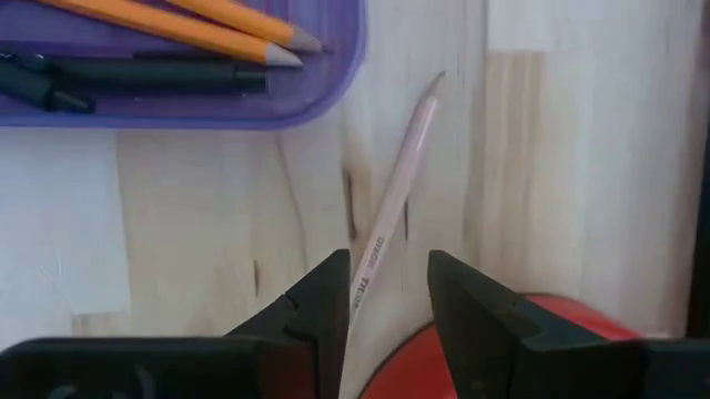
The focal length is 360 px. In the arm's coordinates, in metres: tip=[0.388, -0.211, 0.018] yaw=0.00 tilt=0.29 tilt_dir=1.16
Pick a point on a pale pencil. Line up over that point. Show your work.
Pale pencil: at (394, 200)
Going straight down, the gripper lands at: (377, 243)
Offset right in the image ≈ 0.006 m
Offset up in the image ≈ 0.017 m
Image right, in the arm's axes = (cos(yaw), sin(yaw)) = (cos(0.00), sin(0.00)) = (1.000, 0.000)
Image up, in the arm's axes = (-sin(yaw), cos(yaw)) = (0.000, 1.000)
Move = offset right × image right + offset up × image up = 0.006 × (1.000, 0.000) + 0.017 × (0.000, 1.000) = (0.006, 0.017) m
Goal = tip + move = (0.388, -0.211) + (0.006, 0.017) = (0.394, -0.194) m
Distance to move = √(0.006² + 0.017²) = 0.018 m
Lined up to begin with (within 0.02 m)? 0.018 < 0.02, so yes
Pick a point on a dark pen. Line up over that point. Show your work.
Dark pen: at (155, 75)
Going straight down, the gripper lands at: (377, 243)
Offset right in the image ≈ -0.073 m
Offset up in the image ≈ 0.058 m
Image right, in the arm's axes = (cos(yaw), sin(yaw)) = (cos(0.00), sin(0.00)) = (1.000, 0.000)
Image up, in the arm's axes = (-sin(yaw), cos(yaw)) = (0.000, 1.000)
Move = offset right × image right + offset up × image up = -0.073 × (1.000, 0.000) + 0.058 × (0.000, 1.000) = (-0.073, 0.058) m
Goal = tip + move = (0.388, -0.211) + (-0.073, 0.058) = (0.315, -0.153) m
Distance to move = √((-0.073)² + 0.058²) = 0.093 m
Lined up to begin with (within 0.02 m)? 0.093 ≥ 0.02, so no
